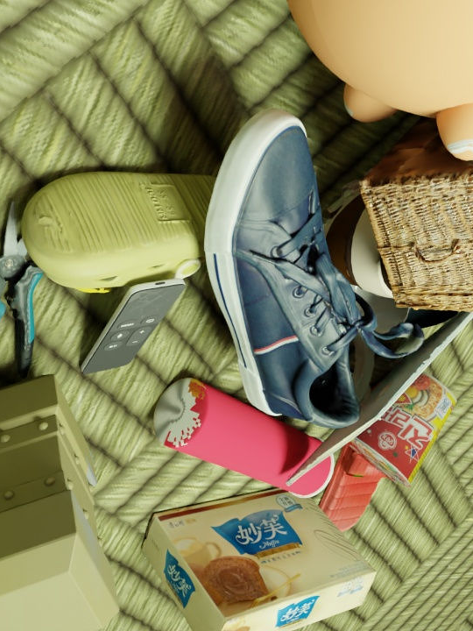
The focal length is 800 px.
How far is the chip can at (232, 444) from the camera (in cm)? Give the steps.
Edges: (157, 400), (326, 485)
Physical size across the view ≈ 19.3 cm
Apparent size = √((326 − 157)² + (485 − 400)²) = 189 px
Depth = focal length × physical size ÷ apparent size = 800 × 19.3 ÷ 189 = 81.7 cm
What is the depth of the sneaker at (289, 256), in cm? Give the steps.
Edges: (219, 169), (360, 413)
Physical size across the view ≈ 21.8 cm
Apparent size = √((360 − 219)² + (413 − 169)²) = 282 px
Depth = focal length × physical size ÷ apparent size = 800 × 21.8 ÷ 282 = 61.8 cm
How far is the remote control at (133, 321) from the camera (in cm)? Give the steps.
Edges: (164, 280), (94, 372)
Physical size across the view ≈ 9.3 cm
Apparent size = √((164 − 94)² + (372 − 280)²) = 116 px
Depth = focal length × physical size ÷ apparent size = 800 × 9.3 ÷ 116 = 64.1 cm
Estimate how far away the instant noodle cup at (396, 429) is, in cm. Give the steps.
Edges: (447, 388), (376, 468)
Physical size across the view ≈ 12.0 cm
Apparent size = √((447 − 376)² + (468 − 388)²) = 107 px
Depth = focal length × physical size ÷ apparent size = 800 × 12.0 ÷ 107 = 89.7 cm
